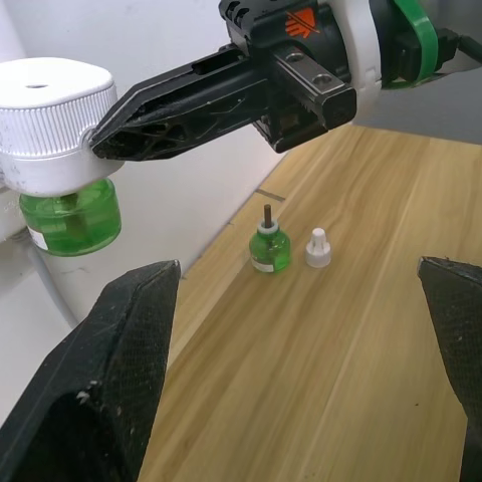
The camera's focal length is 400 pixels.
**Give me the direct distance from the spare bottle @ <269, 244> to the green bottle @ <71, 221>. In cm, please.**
As the crow flies, the spare bottle @ <269, 244> to the green bottle @ <71, 221> is 23.8 cm.

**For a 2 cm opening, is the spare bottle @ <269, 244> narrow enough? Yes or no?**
No.

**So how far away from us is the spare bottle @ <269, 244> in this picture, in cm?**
Seen from the camera, the spare bottle @ <269, 244> lies at a depth of 40.1 cm.

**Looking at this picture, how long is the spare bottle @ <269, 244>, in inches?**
The object referred to as the spare bottle @ <269, 244> is roughly 2.8 in long.

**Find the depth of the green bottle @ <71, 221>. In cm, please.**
Along the camera's viewing axis, the green bottle @ <71, 221> is 18.2 cm out.

